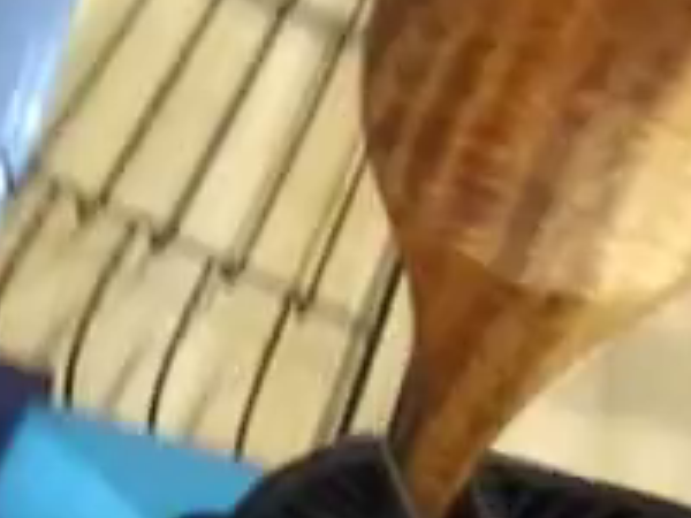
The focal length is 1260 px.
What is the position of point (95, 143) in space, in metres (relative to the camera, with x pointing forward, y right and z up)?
(0.477, -0.096, 0.044)

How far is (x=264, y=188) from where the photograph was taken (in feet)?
1.63

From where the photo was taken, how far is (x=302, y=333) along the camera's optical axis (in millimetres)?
460

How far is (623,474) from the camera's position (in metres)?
0.48

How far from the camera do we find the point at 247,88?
0.53m

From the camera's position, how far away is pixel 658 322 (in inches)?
21.22

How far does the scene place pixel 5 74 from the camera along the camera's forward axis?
1.386 feet

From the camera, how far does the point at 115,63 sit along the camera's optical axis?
507mm

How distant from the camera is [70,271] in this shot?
0.44m

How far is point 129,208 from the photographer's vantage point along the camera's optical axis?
46.3 cm
